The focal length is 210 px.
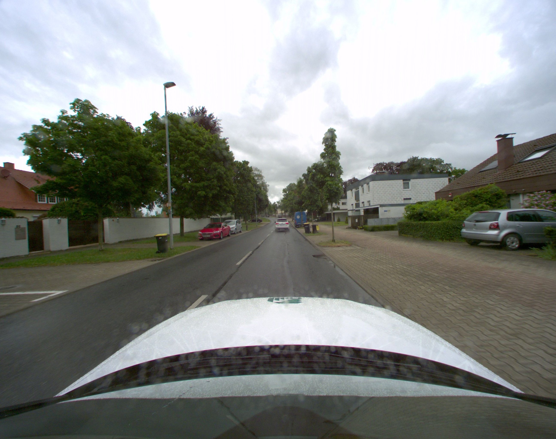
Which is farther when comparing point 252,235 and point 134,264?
point 252,235

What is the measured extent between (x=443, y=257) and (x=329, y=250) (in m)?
4.20

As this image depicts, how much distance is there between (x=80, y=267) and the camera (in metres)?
7.49

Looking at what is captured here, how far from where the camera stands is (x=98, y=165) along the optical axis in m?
9.10

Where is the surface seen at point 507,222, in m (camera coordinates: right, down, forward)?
(7.92, 0.14, 7.30)

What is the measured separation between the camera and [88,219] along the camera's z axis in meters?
16.9

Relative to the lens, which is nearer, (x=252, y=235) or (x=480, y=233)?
(x=480, y=233)

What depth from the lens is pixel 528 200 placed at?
10.4 meters

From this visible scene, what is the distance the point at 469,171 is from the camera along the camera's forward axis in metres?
17.6

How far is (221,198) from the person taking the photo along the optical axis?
18363mm

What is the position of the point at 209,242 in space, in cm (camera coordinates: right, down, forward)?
(-533, 175, 1532)

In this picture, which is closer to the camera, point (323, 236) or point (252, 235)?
point (323, 236)

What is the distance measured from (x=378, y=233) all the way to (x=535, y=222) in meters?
9.03

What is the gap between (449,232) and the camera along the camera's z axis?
9924mm

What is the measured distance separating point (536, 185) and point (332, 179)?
10.2 m

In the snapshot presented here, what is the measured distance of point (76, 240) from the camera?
14.2 meters

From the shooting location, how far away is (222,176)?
17654 mm

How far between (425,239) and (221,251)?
34.4 ft

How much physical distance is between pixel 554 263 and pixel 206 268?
9.64 metres

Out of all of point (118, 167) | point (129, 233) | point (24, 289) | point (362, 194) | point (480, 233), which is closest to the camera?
point (24, 289)

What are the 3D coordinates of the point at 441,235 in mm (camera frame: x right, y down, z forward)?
(7664, 831, 9994)

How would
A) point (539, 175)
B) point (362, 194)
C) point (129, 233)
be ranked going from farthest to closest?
point (362, 194) > point (129, 233) > point (539, 175)

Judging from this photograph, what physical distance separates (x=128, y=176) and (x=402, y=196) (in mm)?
32330
